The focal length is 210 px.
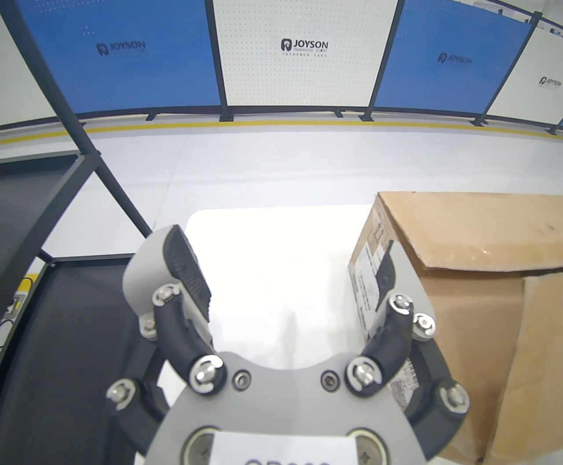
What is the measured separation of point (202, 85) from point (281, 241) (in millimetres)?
2161

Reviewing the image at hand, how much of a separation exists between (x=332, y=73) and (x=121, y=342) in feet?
7.856

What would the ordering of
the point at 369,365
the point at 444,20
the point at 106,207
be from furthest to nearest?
the point at 444,20, the point at 106,207, the point at 369,365

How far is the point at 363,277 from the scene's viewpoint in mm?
271

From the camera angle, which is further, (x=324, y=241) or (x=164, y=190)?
(x=164, y=190)

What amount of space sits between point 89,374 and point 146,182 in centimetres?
135.5

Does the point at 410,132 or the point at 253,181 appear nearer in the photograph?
the point at 253,181

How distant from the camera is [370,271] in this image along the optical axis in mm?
249

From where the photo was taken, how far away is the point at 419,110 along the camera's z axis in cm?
222.5

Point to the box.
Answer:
(474, 272)

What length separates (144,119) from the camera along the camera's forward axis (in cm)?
204.6

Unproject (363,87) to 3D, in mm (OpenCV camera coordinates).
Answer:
(757, -1432, 2014)

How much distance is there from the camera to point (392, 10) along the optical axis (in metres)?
1.541

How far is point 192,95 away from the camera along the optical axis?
1.931m

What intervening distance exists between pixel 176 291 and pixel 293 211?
370 millimetres

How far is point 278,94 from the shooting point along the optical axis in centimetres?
201.0

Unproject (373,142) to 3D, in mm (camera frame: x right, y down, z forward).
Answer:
(802, -831, 1922)

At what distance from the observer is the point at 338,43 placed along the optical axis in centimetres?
172.0
